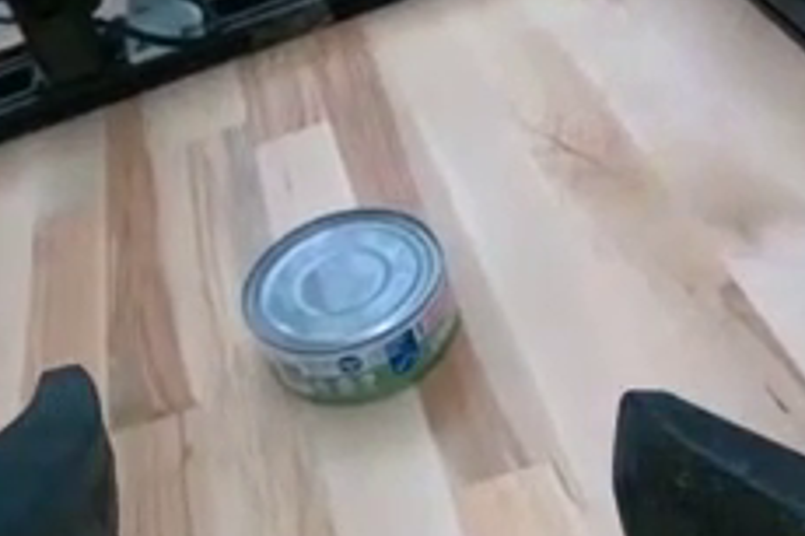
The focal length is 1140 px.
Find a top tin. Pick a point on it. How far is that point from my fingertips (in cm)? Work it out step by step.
Where the fingertips would meet: pixel (380, 435), depth ≈ 10.9 cm
Top tin: pixel (344, 282), depth ≈ 46.7 cm
Forward = object depth − fingertip depth = 46.7 − 10.9 = 35.8 cm
Right of the fingertips ≈ 2.0 cm
Down from the fingertips ≈ -0.2 cm
Straight-line distance = √(forward² + right² + down²) = √(35.8² + 2.0² + (-0.2)²) = 35.9 cm
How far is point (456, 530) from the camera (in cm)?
39.6
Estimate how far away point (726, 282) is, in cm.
44.4
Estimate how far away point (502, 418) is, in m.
0.428
